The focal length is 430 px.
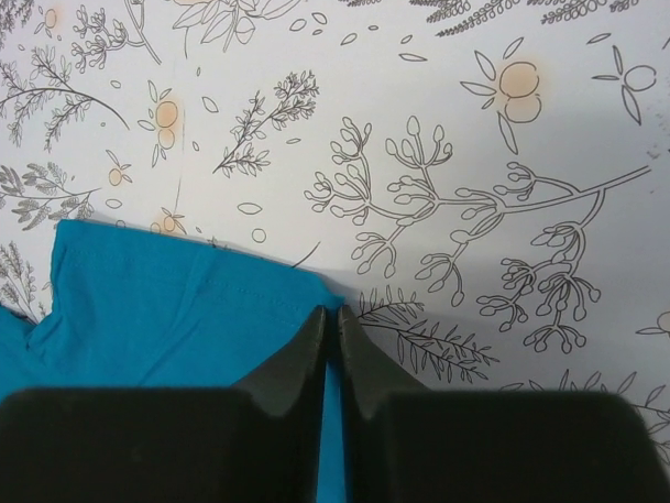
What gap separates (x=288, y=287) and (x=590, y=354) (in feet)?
0.33

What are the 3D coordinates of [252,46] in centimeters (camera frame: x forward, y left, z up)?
(16.2, 3.1, 7.7)

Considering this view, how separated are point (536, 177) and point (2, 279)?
28.4cm

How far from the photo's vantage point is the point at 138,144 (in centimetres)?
19.2

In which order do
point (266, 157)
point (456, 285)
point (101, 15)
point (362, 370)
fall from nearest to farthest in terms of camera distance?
point (362, 370) → point (456, 285) → point (266, 157) → point (101, 15)

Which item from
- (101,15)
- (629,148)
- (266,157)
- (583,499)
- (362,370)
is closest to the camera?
(583,499)

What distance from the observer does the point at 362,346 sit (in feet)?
0.35

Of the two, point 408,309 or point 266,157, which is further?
point 266,157

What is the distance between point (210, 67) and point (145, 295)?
10.2cm

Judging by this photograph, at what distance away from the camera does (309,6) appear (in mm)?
150

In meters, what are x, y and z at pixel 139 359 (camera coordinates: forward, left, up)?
(0.199, 0.091, -0.050)

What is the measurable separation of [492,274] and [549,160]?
0.04 metres

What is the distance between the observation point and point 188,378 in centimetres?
18.6

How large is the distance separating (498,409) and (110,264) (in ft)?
0.68

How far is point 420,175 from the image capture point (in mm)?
138

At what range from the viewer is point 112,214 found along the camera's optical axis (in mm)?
203

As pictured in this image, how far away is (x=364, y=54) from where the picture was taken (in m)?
0.14

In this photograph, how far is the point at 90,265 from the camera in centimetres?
20.8

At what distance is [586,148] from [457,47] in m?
0.05

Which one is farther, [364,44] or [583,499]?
[364,44]

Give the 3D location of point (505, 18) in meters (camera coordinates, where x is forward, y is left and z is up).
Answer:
(0.124, -0.049, 0.067)

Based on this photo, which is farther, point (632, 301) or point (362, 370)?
point (632, 301)

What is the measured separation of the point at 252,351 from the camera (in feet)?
0.56
